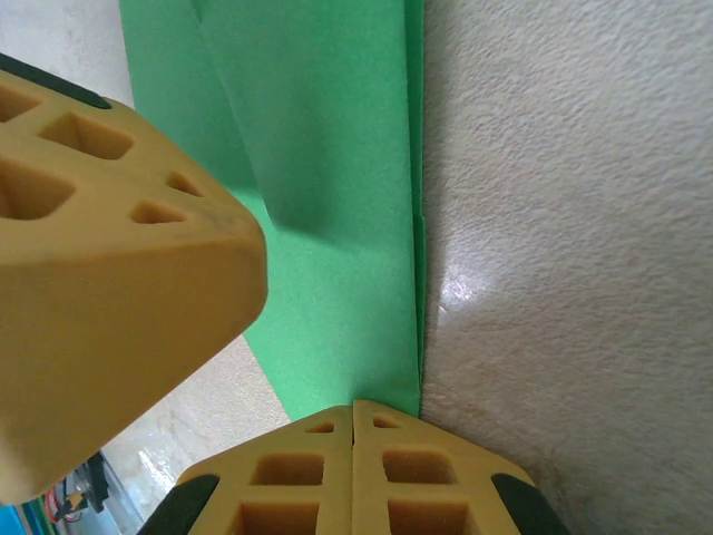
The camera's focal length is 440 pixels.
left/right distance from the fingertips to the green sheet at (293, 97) It's 0.4 inches left.
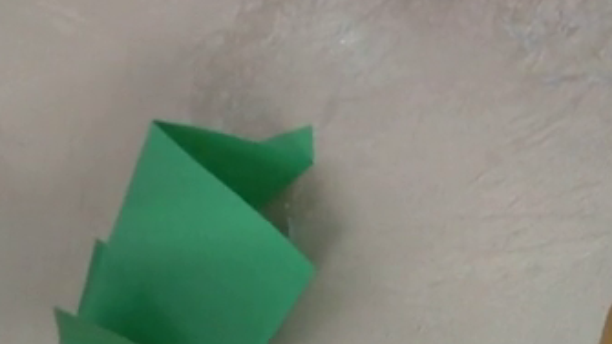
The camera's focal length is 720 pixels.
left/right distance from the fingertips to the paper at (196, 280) It's 1.6 inches left.
